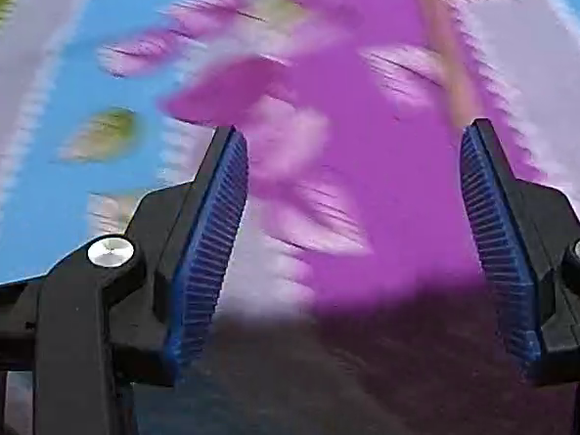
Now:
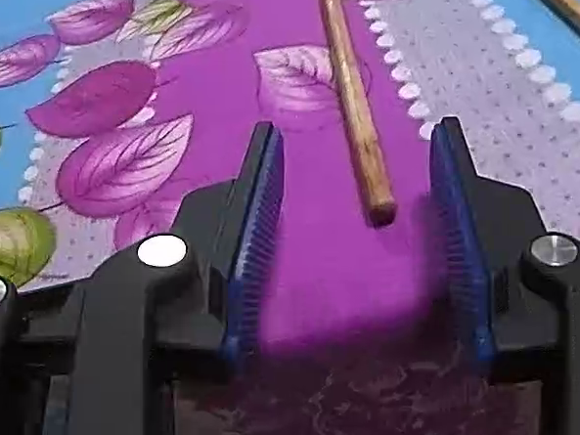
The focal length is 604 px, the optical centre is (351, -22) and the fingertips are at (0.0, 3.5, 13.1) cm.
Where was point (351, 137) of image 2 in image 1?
[454, 126]
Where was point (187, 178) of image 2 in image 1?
[325, 165]
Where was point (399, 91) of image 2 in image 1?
[488, 87]
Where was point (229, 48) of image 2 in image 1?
[340, 45]
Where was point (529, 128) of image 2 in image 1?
out of view
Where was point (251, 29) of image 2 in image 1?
[360, 28]
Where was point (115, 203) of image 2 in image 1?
[257, 185]
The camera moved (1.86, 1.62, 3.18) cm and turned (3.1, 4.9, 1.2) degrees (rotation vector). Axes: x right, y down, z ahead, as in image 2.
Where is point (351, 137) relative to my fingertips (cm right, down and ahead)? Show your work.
In image 1: (454, 126)
Lens distortion: too large to triangulate
Depth ≈ 15.2 cm
Right of the camera = (x - centre x) · depth / focal length = (351 - 351) · 15.2 / 604 = 0.0 cm
Down from the camera = (y - centre y) · depth / focal length = (137 - (-22)) · 15.2 / 604 = 4.0 cm
Offset = (right, down, depth) - fingertips = (0.0, 4.0, 15.2) - (0.0, 3.5, 13.1) = (0.0, 0.5, 2.1) cm
Would closing now pinch that exact spot? no
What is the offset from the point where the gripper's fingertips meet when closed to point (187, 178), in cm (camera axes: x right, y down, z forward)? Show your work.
In image 1: (325, 165)
Lens distortion: too large to triangulate
Depth ≈ 15.0 cm
Right of the camera ≈ -4.4 cm
Down from the camera ≈ 5.3 cm
Offset = (right, down, depth) - fingertips = (-4.4, 5.3, 15.0) - (0.0, 3.5, 13.1) = (-4.4, 1.8, 1.9) cm
Would closing now pinch that exact spot? no
